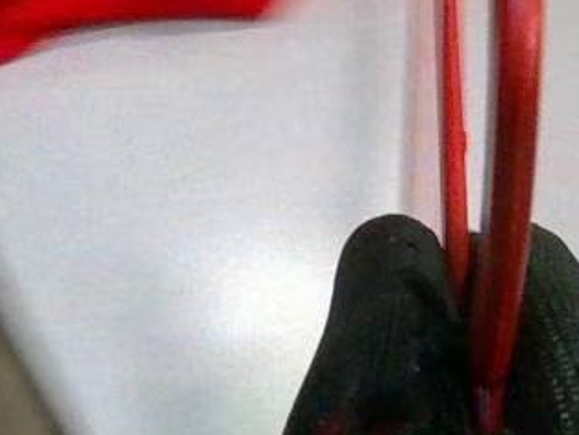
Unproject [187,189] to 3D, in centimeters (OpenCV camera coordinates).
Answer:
(-3.7, -1.0, 28.8)

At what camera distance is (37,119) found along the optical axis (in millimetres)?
299

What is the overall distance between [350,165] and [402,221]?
9.04 inches

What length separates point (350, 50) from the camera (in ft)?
1.207

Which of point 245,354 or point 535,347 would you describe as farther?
point 245,354

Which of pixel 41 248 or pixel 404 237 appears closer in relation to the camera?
pixel 404 237

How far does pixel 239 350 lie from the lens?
0.245 meters

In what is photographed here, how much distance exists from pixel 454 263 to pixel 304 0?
1.084ft

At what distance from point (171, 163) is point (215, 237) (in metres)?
0.039

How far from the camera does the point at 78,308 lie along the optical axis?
24.9 centimetres

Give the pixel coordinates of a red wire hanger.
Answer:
(515,41)

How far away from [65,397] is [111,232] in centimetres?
6.3

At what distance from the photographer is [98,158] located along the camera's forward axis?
0.956 ft

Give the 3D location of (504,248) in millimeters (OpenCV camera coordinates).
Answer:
(18, 3, 62)

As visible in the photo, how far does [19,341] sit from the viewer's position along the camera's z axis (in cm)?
24.0

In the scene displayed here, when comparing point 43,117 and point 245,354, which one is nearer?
point 245,354

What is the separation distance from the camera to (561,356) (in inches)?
2.37

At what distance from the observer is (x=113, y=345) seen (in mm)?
241
